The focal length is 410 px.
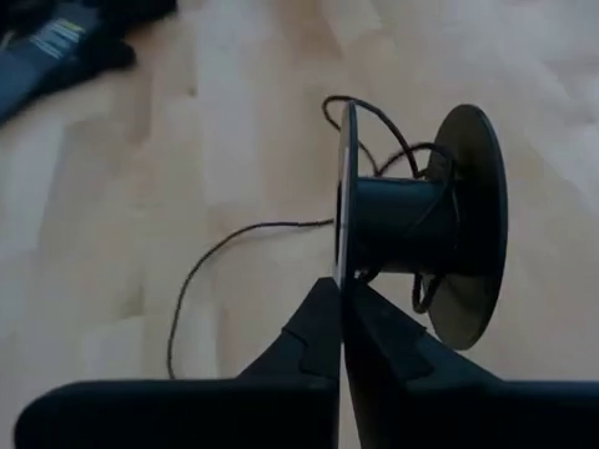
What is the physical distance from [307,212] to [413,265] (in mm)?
147

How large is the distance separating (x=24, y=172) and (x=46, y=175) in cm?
2.6

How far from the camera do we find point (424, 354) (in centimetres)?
6.5

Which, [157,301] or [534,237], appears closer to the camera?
[534,237]

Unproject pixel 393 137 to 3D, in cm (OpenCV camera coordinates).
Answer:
(6.5, -6.0, 28.0)

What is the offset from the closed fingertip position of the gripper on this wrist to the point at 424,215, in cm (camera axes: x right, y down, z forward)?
(2.4, -2.2, 0.4)

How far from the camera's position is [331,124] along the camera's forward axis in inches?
11.78

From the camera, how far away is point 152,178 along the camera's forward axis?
306 millimetres

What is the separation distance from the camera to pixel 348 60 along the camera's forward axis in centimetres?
33.6

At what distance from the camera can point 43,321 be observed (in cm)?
25.5

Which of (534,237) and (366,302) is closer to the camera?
(366,302)

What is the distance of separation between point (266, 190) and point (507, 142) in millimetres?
159

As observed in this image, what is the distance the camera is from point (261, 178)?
11.16 inches

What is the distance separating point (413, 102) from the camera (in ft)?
0.965

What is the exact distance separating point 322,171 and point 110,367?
176mm

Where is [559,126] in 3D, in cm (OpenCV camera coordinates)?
(16.6, -6.3, 25.6)

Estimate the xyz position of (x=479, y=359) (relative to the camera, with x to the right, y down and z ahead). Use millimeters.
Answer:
(86, 64, 191)

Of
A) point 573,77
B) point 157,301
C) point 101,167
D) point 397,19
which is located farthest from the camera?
point 397,19

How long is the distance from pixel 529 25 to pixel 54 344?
40.7 cm

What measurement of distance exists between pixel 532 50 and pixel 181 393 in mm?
352

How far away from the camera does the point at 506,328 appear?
0.644ft

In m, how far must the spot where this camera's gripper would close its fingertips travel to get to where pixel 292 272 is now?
0.130

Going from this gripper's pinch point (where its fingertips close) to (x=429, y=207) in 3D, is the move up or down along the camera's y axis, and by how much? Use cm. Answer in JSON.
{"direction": "up", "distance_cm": 2.4}

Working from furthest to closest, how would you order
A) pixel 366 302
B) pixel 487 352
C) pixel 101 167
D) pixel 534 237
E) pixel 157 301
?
1. pixel 101 167
2. pixel 157 301
3. pixel 534 237
4. pixel 487 352
5. pixel 366 302

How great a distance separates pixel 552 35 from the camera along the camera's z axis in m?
0.303

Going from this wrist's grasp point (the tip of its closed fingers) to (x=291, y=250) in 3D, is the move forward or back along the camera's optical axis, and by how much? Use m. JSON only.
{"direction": "forward", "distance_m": 0.138}

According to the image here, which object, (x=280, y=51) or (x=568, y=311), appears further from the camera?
(x=280, y=51)
